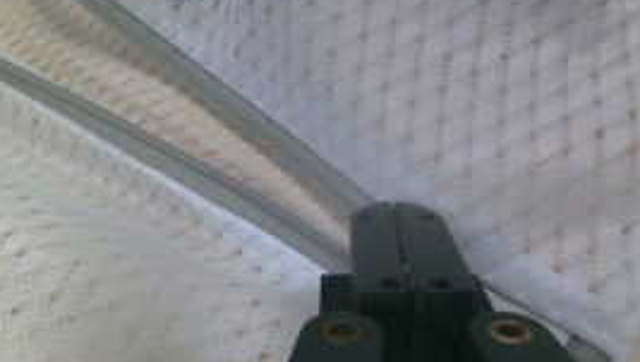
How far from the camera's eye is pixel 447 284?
0.08 m

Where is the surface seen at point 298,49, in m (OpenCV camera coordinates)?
(-0.005, -0.033, 0.133)

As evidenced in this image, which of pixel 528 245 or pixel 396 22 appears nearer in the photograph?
pixel 528 245

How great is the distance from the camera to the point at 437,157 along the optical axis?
101 millimetres

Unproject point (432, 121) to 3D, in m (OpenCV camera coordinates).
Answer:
(0.026, -0.014, 0.119)

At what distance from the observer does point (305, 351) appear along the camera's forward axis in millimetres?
65

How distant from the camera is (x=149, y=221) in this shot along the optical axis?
12.8 cm

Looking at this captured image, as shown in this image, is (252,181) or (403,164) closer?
(403,164)

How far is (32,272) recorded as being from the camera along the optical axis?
0.10m

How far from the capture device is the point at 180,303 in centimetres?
9.6

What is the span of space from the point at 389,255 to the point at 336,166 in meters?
0.03

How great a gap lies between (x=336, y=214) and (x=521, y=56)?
0.175ft

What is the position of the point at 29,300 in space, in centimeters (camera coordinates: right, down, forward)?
(-5.4, 2.2, 9.8)

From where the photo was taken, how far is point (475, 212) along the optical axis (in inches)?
3.77

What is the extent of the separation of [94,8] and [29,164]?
5.3 cm

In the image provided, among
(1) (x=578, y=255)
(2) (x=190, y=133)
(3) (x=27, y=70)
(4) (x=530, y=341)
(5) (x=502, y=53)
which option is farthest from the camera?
(3) (x=27, y=70)

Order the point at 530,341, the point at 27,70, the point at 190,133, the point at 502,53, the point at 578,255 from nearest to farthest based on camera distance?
the point at 530,341
the point at 578,255
the point at 502,53
the point at 190,133
the point at 27,70

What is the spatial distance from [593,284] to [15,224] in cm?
11.8

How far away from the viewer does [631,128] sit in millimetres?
108

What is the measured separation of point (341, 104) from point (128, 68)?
0.231ft

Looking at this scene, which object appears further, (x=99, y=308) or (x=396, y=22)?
(x=396, y=22)

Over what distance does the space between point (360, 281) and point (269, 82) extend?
0.215 ft

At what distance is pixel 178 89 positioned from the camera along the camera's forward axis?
14.6 cm
